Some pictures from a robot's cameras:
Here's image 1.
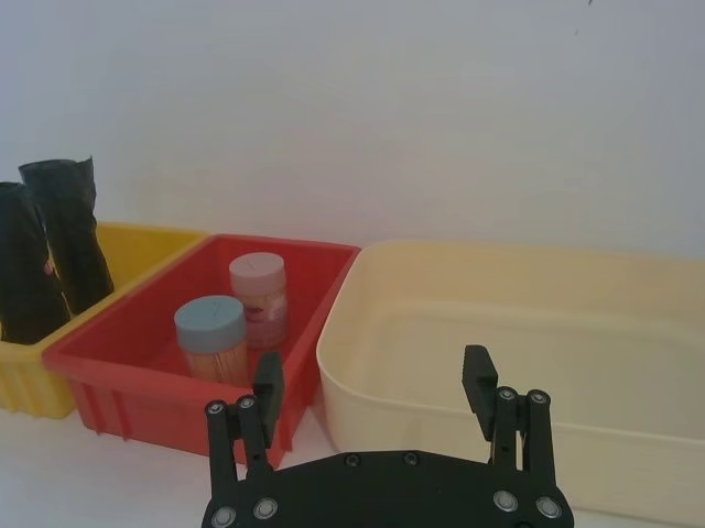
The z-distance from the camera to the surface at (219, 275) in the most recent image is 0.491 m.
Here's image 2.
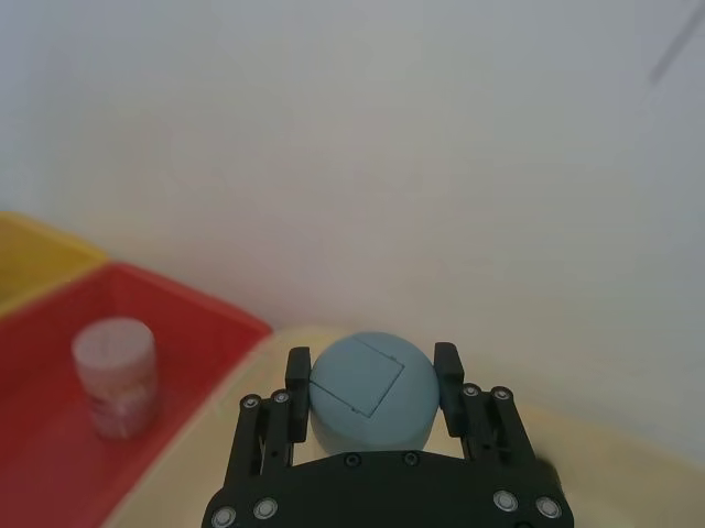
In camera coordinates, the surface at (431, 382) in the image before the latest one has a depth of 0.374 m.
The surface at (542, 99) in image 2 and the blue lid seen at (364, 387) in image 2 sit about 0.227 m from each other.
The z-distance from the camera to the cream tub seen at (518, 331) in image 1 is 0.433 m.
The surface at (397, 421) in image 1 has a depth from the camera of 0.242 m.
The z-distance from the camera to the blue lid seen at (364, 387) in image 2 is 0.154 m.
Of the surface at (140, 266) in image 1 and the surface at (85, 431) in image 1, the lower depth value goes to the surface at (85, 431) in image 1.
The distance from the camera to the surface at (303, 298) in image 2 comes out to 0.435 m.
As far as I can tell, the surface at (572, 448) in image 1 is 0.227 m from the camera.
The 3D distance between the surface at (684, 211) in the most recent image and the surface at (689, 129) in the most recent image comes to 0.054 m.
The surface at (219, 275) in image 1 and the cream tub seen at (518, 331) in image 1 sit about 0.327 m from each other.
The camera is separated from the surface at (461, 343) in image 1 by 0.418 m.
